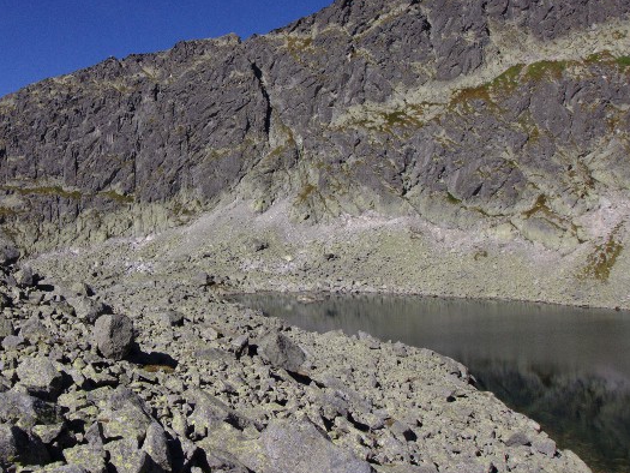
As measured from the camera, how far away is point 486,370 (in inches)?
1857

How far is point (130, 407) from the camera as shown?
13430mm

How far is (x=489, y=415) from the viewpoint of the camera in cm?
3016

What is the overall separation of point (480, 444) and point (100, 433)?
16788 millimetres

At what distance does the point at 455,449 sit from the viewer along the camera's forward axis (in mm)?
23043

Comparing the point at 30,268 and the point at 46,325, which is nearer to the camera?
the point at 46,325

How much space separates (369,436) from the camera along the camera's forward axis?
65.0ft

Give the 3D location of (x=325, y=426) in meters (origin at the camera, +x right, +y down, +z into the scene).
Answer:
(0.17, 5.89, 18.65)

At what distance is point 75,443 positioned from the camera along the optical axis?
11487 millimetres

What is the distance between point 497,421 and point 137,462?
22124 mm

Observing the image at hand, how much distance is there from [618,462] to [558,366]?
20.8 meters

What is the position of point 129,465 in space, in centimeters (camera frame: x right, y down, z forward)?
(-359, 438, 1083)

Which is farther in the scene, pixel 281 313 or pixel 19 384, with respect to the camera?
pixel 281 313

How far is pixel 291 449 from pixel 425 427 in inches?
473

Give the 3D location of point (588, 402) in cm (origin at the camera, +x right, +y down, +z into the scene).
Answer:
(1623, 1012, 3987)

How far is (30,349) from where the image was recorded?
15.8m

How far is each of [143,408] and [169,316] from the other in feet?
49.2

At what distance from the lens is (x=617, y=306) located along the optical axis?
292 feet

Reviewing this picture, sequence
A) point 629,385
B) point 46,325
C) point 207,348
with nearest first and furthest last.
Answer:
point 46,325 → point 207,348 → point 629,385

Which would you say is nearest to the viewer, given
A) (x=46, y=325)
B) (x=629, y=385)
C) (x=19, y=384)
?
(x=19, y=384)

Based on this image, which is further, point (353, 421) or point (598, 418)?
point (598, 418)

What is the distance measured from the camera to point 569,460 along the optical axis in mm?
24391

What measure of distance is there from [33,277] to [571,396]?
34.2 metres
